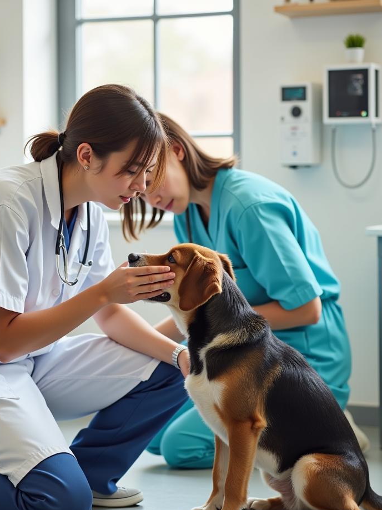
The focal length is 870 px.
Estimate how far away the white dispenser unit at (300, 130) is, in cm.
357.2
